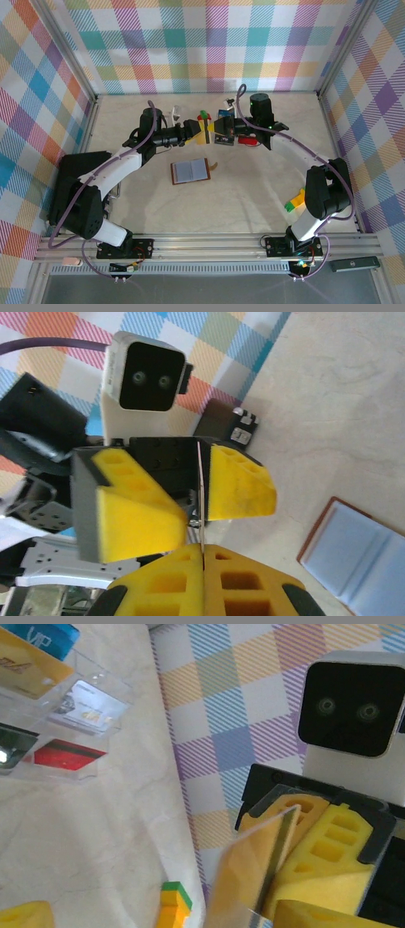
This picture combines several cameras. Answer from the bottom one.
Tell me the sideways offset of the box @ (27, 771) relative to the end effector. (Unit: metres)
Left 0.143 m.
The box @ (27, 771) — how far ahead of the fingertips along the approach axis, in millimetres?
Roughly 252 mm.
